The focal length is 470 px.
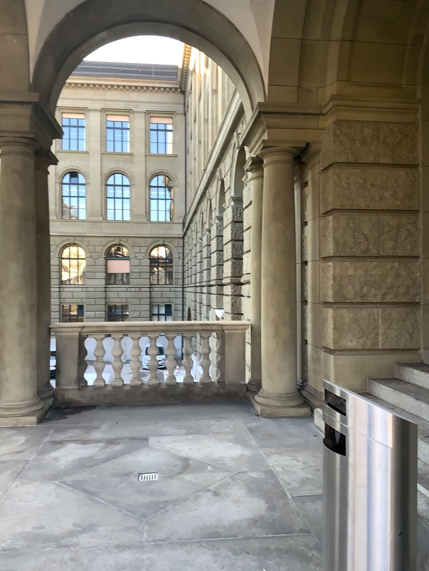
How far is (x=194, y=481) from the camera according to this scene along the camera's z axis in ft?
11.4

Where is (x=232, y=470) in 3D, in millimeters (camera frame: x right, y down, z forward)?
(146, 1491, 3689)

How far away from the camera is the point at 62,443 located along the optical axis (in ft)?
14.2

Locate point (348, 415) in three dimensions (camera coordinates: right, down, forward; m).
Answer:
(0.52, 0.52, 1.83)

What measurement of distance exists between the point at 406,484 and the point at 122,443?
3.05 metres

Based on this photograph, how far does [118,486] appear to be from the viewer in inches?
134

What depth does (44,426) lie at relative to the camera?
193 inches

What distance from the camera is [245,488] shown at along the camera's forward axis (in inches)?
133

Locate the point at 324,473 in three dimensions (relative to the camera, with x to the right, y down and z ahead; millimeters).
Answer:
(839, 1474, 3605)

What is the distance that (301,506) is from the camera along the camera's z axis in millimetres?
3098

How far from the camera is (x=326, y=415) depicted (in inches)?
163

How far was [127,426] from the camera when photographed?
4922 millimetres

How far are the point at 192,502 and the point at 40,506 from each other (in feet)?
3.25

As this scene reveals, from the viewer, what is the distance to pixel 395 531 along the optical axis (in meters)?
1.83
